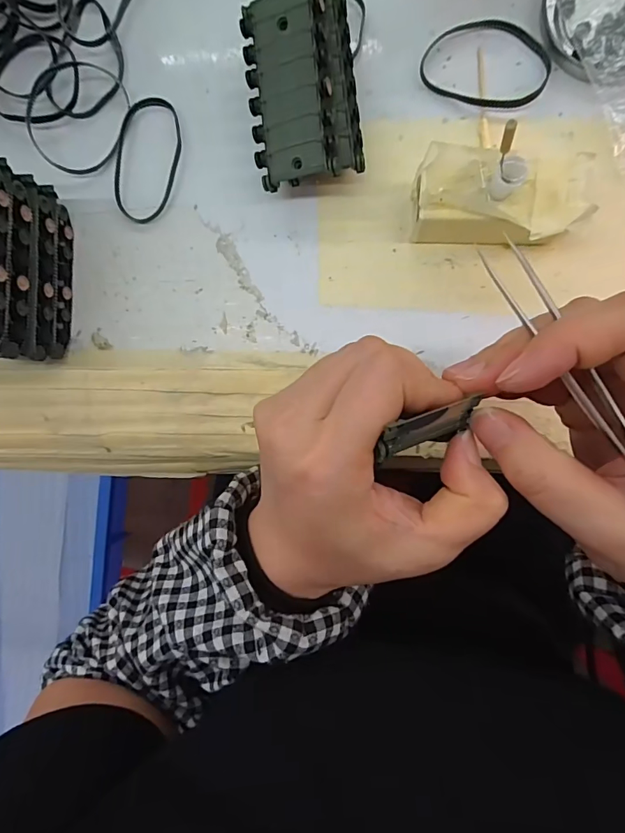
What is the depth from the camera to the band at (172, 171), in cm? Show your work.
Opposite edges: (162, 98), (131, 222)
Real size parallel to the image plane ≈ 7.7 cm
Size in the image = √((162 − 131)² + (222 − 98)²) = 128 px
Focal length ≈ 440 px
Distance from the camera = focal length × real size ÷ size in the image = 440 × 7.7 ÷ 128 = 26.5 cm
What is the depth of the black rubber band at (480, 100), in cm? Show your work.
Opposite edges: (419, 64), (551, 64)
Real size parallel to the image plane ≈ 7.5 cm
Size in the image = 551 − 419 = 132 px
Distance from the camera = focal length × real size ÷ size in the image = 440 × 7.5 ÷ 132 = 25.0 cm
